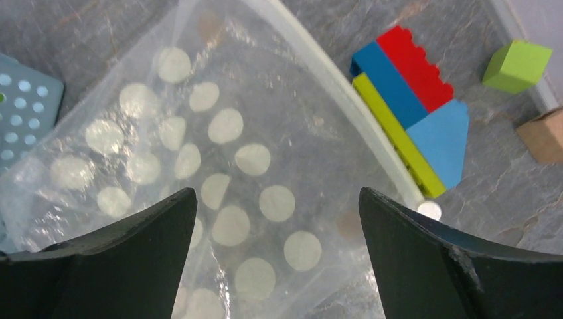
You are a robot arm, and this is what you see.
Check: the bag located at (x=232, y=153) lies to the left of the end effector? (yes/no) Yes
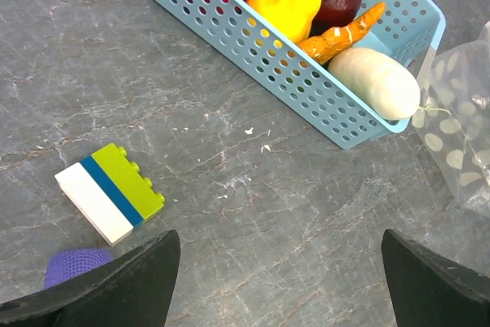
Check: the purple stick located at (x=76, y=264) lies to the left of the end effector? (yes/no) Yes
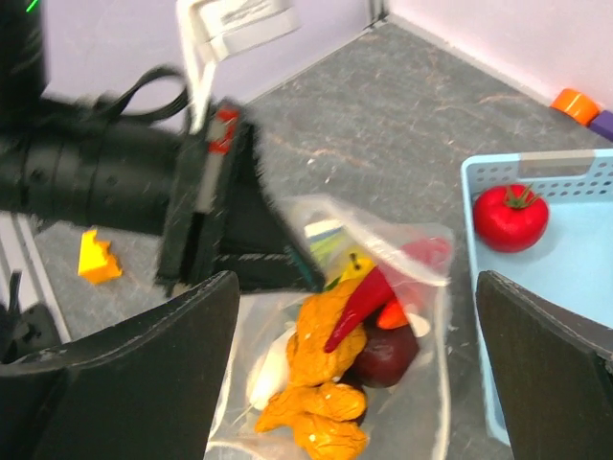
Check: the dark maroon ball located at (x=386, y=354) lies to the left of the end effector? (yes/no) No
